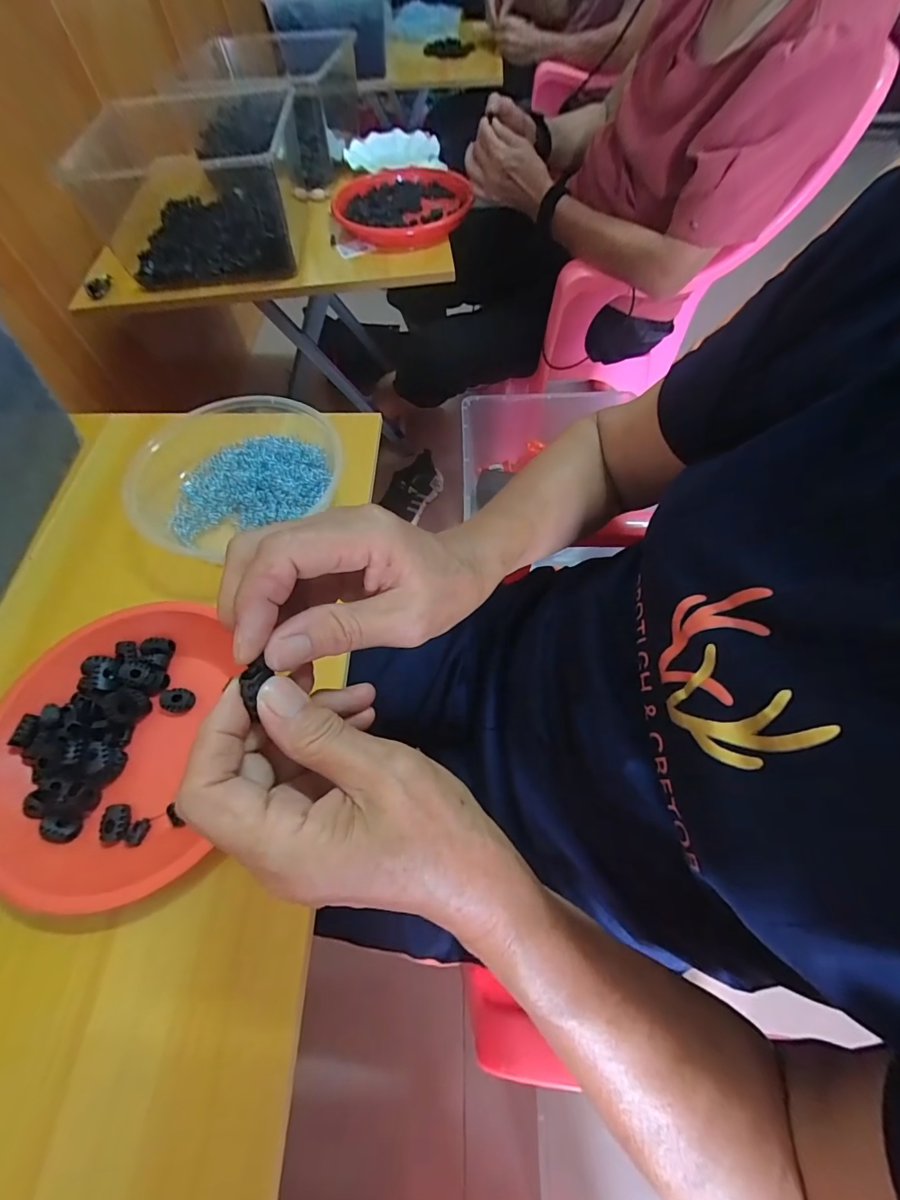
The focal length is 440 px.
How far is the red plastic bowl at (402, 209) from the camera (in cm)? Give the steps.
Edges: (331, 214), (473, 199)
True size: about 25.5 cm
Size in pixels = sqrt((473 - 331)^2 + (214 - 199)^2) = 143 px
Distance from the camera = focal length * true size / size in pixels = 440 * 25.5 / 143 = 78.5 cm
